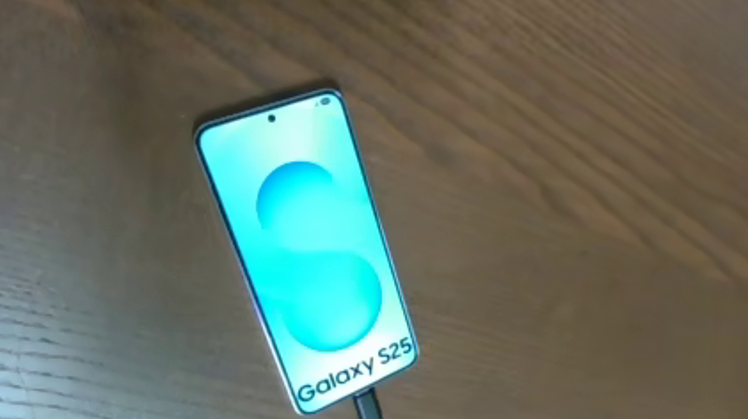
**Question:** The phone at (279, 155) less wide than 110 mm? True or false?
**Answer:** True.

